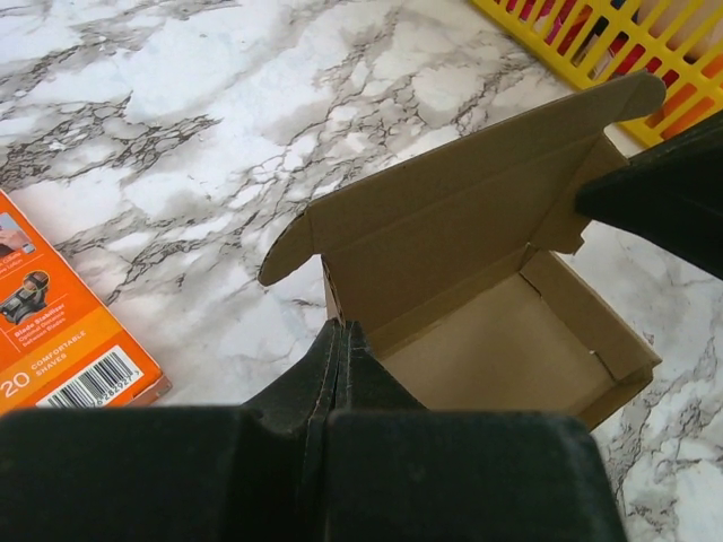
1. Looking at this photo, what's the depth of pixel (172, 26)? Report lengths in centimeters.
31 centimeters
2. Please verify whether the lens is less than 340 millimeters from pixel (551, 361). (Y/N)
Y
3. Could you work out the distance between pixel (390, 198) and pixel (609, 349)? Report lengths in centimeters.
17 centimeters
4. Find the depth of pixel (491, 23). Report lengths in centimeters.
39 centimeters
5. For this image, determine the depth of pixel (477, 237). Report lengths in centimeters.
19 centimeters
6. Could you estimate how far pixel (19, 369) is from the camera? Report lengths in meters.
0.17 meters
